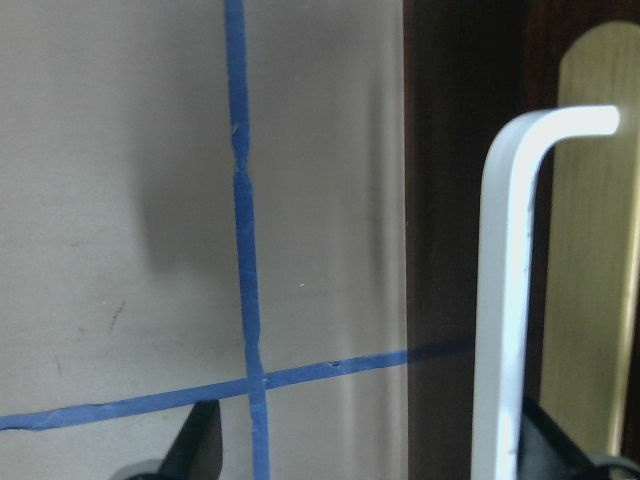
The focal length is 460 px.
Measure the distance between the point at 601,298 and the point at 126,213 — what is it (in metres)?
0.21

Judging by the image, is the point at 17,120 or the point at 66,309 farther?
the point at 66,309

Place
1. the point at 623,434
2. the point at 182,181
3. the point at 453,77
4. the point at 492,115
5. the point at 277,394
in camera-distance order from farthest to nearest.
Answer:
the point at 277,394
the point at 182,181
the point at 453,77
the point at 492,115
the point at 623,434

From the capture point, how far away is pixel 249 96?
0.812ft

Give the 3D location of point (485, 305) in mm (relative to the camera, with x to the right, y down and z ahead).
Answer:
(48, 19, 138)

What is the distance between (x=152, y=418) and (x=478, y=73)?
0.25 meters

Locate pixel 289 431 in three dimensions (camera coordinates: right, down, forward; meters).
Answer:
(-0.021, 0.119, 0.290)

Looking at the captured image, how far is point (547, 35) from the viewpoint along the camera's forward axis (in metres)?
0.16

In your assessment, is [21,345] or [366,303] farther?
[366,303]

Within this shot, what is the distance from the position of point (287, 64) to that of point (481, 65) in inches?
4.03

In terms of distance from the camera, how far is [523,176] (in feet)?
0.42

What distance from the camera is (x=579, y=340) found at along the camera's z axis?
0.474 ft

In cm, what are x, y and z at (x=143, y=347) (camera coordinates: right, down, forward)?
(-9.8, 5.8, 25.4)

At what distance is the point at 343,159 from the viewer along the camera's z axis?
0.27m

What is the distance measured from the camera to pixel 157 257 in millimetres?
248

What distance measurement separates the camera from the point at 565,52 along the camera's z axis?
15.2 centimetres

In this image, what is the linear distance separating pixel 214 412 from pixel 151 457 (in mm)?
161

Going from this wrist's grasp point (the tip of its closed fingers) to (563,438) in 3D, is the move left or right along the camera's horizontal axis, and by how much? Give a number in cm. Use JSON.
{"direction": "right", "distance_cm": 4.8}

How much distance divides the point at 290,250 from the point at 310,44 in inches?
4.50

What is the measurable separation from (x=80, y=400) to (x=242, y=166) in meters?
0.15

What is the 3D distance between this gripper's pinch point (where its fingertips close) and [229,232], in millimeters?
132

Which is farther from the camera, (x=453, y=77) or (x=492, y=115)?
(x=453, y=77)

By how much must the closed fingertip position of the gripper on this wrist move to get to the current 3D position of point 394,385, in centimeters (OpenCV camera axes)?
(3.5, 3.8, 14.7)

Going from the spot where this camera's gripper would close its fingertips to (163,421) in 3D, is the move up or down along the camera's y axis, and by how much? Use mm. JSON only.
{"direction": "down", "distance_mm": 45}

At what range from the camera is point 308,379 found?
28.8 cm

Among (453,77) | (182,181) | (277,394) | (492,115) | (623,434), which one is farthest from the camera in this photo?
(277,394)

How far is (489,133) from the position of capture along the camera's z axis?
20.4 centimetres
